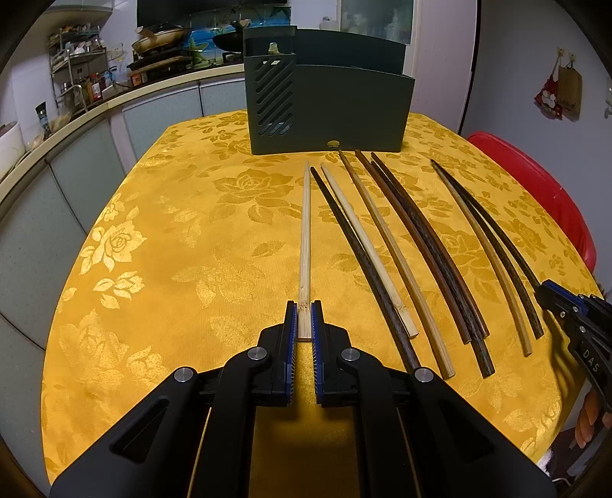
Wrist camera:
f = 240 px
The actual distance between the yellow tablecloth at column 172, row 249 and the pale bamboo chopstick at column 305, row 238 is close to 10.4 cm.
The actual distance between point column 275, row 317 and the dark green utensil holder at column 329, row 107 is close to 23.3 cm.
The actual distance between point column 258, row 169 and point column 311, row 195 is close to 7.9 cm.
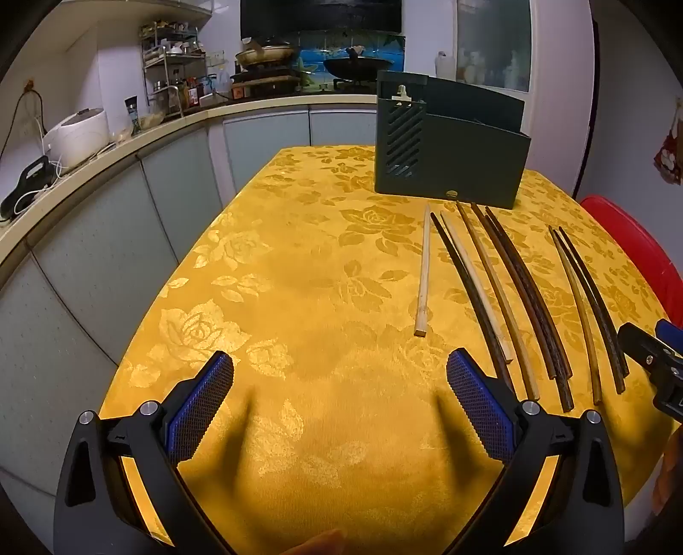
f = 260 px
The actual distance between the dark green utensil holder at column 453, row 158 and point column 345, row 335 is close to 25.5 cm.
The actual distance between the yellow rose-patterned tablecloth at column 299, row 299 and the pale bamboo chopstick at column 424, row 273 is close to 10.1 cm.
The actual distance between point column 450, row 454 and point column 164, row 112 is close to 146.6 cm.
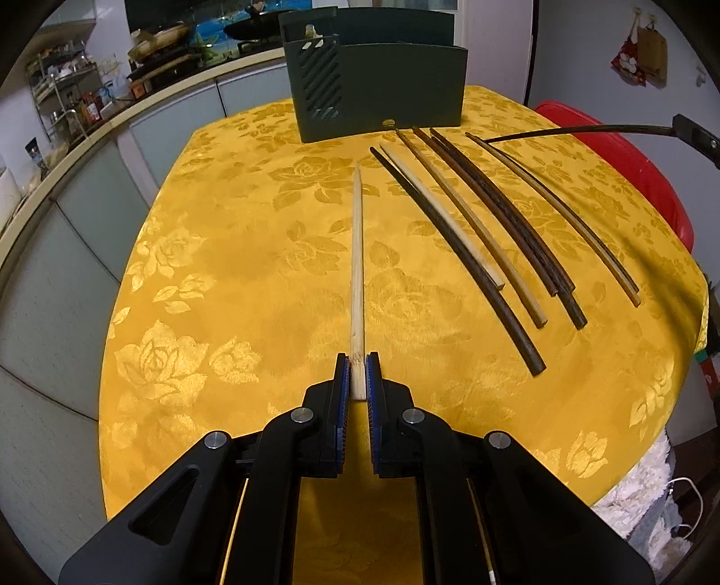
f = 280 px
The actual distance between the tabletop at column 224, row 269 and point column 386, row 176 is close to 15.4 cm.
The actual distance between the pale chopstick at column 357, row 269 and the holder at column 395, row 90 is close to 23.1 cm.
The actual distance between point column 148, row 286 and point column 322, row 451 is close to 19.2 cm.
